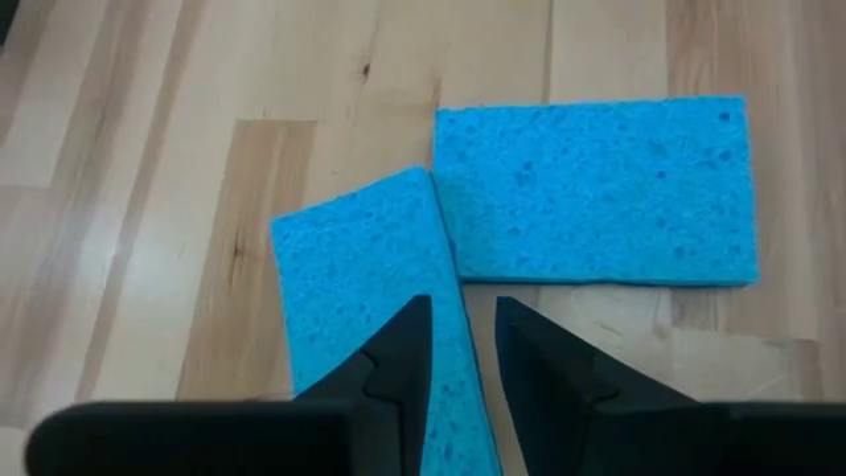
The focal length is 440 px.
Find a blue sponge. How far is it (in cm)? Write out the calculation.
Position in the image: (595, 192)
Edge pixels: (440, 203), (752, 189)
Span in the image = √((752 − 440)² + (203 − 189)²) = 312 px
True span ≈ 10.0 cm
Depth = focal length × true span ÷ span in the image = 440 × 10.0 ÷ 312 = 14.1 cm
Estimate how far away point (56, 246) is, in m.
0.188
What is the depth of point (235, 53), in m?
0.195
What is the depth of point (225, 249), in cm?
17.3
